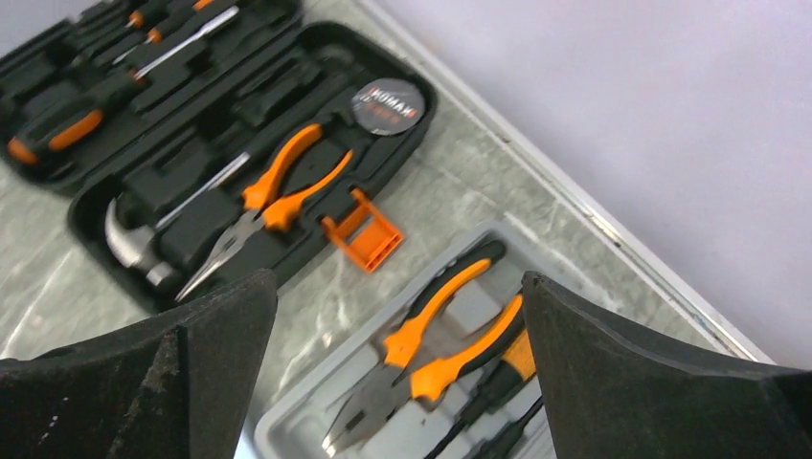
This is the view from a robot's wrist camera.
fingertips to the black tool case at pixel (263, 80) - 0.25 m.
